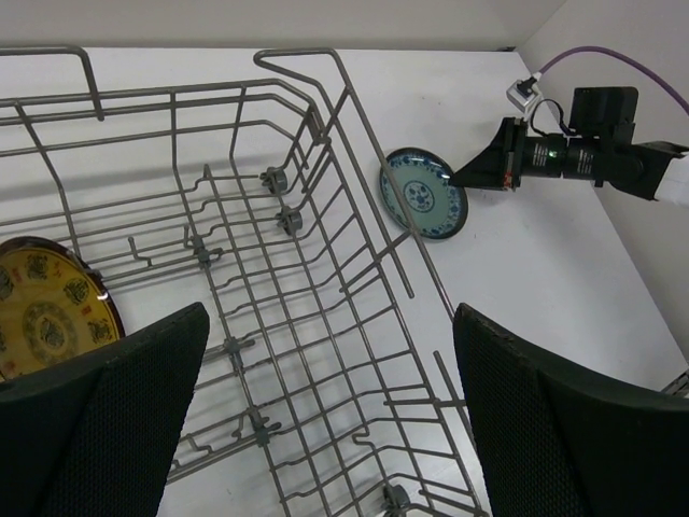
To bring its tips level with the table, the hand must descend 13 inches.
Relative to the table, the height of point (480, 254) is 0 inches.
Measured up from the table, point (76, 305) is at 2 inches.
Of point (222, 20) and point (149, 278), point (222, 20) is higher.
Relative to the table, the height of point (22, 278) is 4 inches.
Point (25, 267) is 4 inches above the table.
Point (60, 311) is 3 inches above the table.
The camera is 18 inches above the table.
